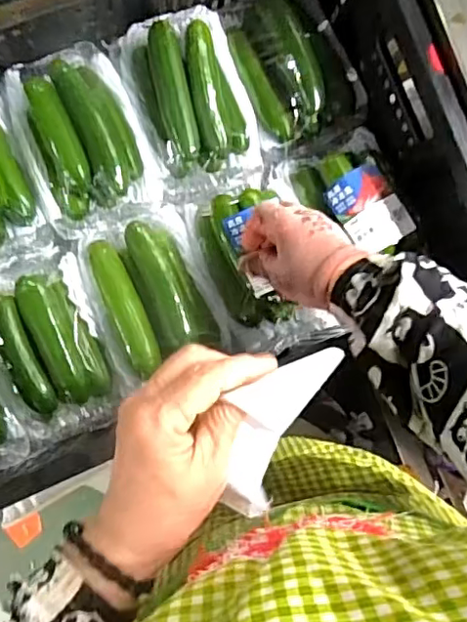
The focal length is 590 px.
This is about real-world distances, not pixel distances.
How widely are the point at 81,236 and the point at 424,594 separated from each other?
454 millimetres

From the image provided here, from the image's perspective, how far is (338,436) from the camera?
4.122ft

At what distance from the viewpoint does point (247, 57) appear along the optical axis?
0.61 meters

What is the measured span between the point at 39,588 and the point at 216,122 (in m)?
0.42

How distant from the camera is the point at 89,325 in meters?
0.56

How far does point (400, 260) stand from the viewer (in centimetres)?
41.6

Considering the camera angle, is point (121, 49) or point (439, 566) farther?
point (121, 49)

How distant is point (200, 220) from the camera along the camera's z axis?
0.60 meters

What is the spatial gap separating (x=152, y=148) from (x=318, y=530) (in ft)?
1.38

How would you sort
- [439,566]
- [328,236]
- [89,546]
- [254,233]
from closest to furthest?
[439,566] → [89,546] → [328,236] → [254,233]

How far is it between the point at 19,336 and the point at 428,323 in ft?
1.15

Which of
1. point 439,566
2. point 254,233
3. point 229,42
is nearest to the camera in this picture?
point 439,566

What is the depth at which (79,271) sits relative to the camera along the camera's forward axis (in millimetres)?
566

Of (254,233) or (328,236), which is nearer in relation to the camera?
(328,236)

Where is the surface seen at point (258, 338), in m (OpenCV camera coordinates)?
(0.025, 0.028, 0.602)

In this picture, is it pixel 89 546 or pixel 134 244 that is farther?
pixel 134 244

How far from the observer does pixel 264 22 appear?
1.997ft

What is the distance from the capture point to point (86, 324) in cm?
55.9

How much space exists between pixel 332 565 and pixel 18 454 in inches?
15.91

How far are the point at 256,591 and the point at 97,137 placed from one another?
0.43 metres

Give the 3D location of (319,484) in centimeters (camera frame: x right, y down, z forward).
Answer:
(8.0, 16.1, 54.1)

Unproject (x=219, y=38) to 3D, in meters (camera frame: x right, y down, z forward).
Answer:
(-0.014, -0.272, 0.594)

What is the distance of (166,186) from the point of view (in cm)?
61.3
